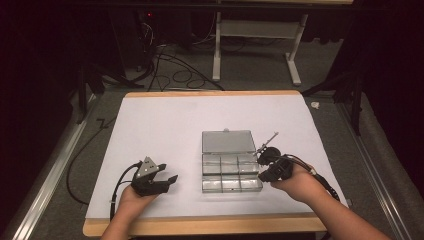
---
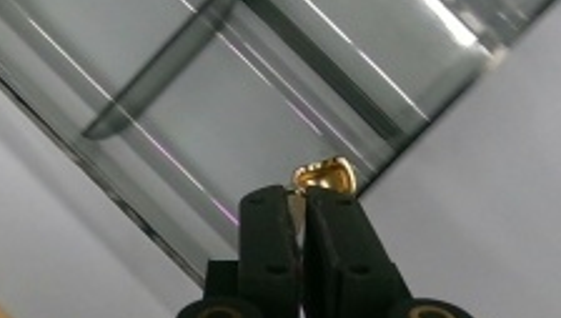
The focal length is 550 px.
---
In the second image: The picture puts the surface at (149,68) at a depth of 16.8 cm.
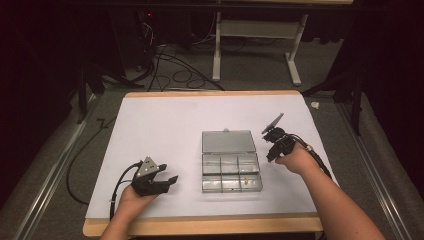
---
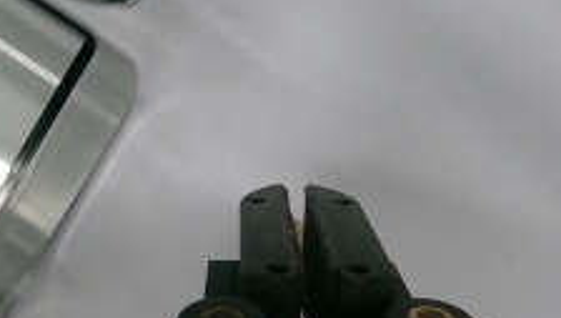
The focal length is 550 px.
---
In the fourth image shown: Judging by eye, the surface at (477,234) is 13.1 cm from the camera.
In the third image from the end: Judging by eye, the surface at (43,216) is 16.6 cm from the camera.
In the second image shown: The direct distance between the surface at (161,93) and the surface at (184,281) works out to 5.8 cm.
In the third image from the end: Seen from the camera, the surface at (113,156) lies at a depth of 16.7 cm.
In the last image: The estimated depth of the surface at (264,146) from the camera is 12.9 cm.
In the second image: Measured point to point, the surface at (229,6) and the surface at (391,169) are 7.0 cm apart.
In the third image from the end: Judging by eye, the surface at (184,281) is 16.6 cm from the camera.
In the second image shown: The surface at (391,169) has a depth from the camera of 16.9 cm.
